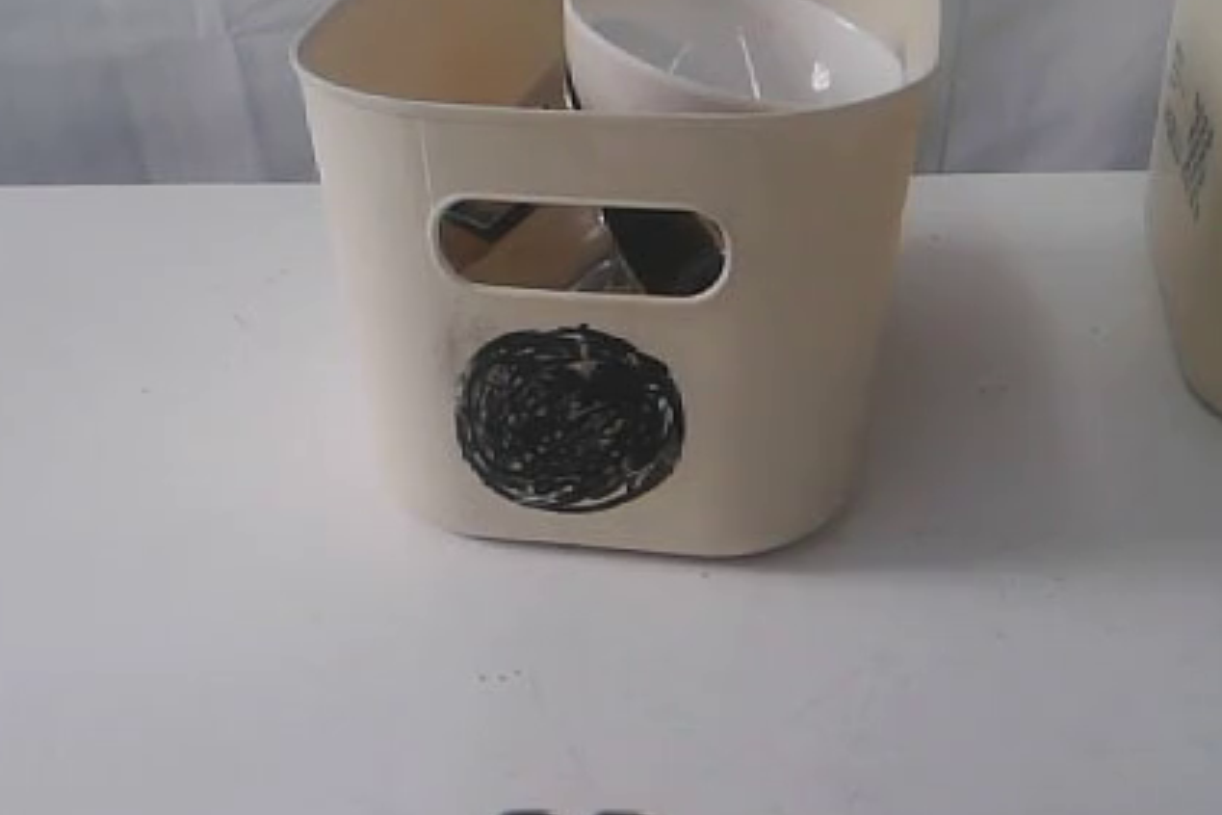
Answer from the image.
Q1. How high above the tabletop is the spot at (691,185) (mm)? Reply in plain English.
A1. It's 128 millimetres up.

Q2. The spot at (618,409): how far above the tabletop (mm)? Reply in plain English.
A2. Its height is 58 millimetres.

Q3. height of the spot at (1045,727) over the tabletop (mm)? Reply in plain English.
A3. It's 0 millimetres up.

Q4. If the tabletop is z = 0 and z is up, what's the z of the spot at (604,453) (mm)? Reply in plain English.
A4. Its height is 43 millimetres.

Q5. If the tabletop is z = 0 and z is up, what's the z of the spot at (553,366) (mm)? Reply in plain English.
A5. It's 72 millimetres up.

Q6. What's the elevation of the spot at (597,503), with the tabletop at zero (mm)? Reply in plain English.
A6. Its height is 24 millimetres.

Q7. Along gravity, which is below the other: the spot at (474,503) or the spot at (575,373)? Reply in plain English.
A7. It's the spot at (474,503).

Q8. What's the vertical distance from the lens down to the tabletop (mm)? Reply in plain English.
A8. The camera is at 253 millimetres.

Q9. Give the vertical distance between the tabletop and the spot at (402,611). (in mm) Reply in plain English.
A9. Its height is 0 millimetres.

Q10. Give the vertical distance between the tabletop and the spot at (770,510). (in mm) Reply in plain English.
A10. It's 21 millimetres up.

